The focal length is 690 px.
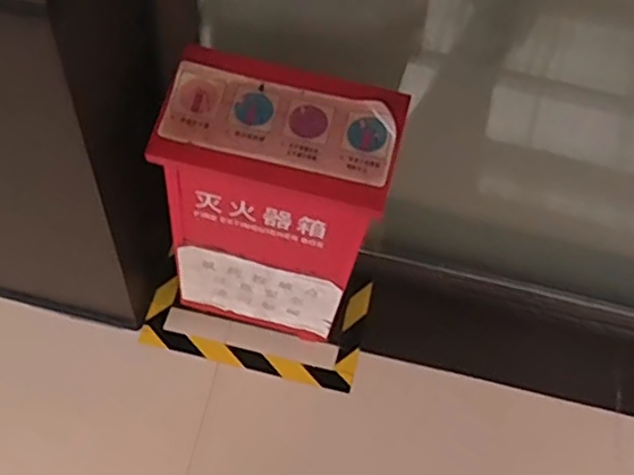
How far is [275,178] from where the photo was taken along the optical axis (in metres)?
0.988

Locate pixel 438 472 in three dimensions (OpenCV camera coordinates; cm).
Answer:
(23.9, 46.6, 135.1)

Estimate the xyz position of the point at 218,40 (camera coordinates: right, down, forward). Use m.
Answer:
(-0.162, -0.309, 1.140)

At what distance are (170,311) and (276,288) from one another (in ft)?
0.981

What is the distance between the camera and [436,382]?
141.5 centimetres

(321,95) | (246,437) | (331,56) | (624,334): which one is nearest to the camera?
(321,95)

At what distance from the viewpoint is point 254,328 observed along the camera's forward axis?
4.734 feet

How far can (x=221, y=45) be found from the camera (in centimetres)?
114.4

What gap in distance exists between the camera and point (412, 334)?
1.525 m

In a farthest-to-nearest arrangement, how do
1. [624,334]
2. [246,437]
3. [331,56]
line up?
[624,334], [246,437], [331,56]

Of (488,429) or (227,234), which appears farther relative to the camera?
(488,429)

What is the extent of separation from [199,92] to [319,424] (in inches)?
27.53

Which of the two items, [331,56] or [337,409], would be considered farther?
[337,409]

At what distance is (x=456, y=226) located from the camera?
1699 mm

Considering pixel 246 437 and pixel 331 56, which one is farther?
pixel 246 437

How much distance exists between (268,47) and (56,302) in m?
0.696

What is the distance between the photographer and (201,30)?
3.704 ft

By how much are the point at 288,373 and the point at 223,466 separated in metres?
0.235

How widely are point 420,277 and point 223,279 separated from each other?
1.521 ft

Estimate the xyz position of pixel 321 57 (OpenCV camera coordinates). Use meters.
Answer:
(0.001, -0.283, 1.164)

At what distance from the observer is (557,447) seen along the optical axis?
137.9cm

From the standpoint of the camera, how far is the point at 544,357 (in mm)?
1552

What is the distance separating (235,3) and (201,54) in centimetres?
12.3
